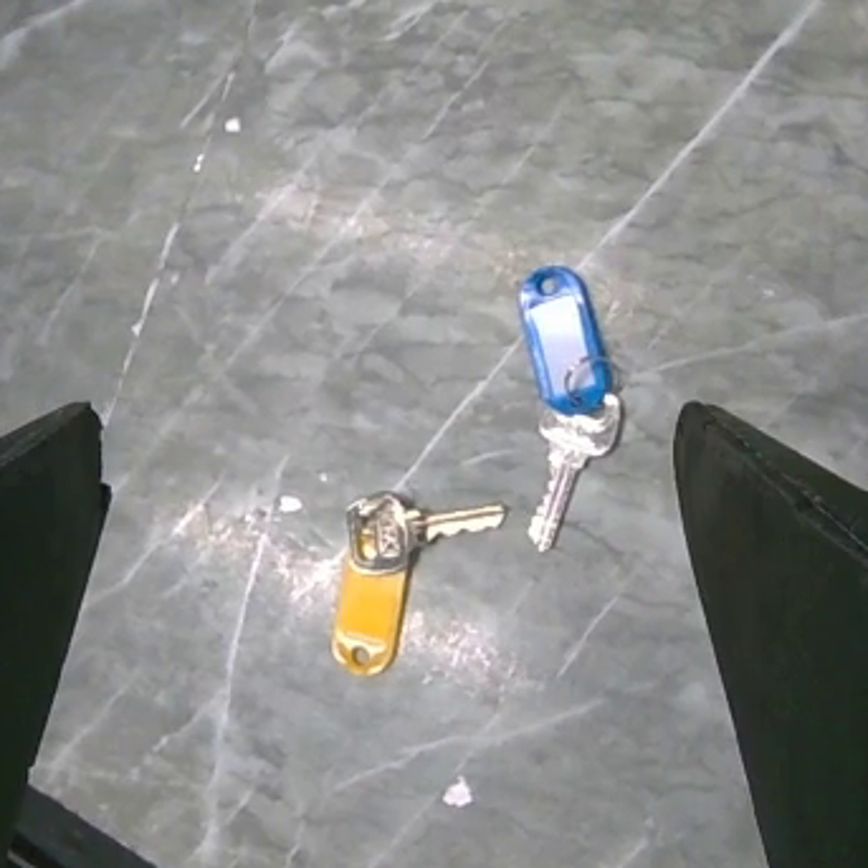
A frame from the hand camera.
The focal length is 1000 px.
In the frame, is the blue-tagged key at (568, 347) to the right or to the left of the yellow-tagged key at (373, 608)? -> right
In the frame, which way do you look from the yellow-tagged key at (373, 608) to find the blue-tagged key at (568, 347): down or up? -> up
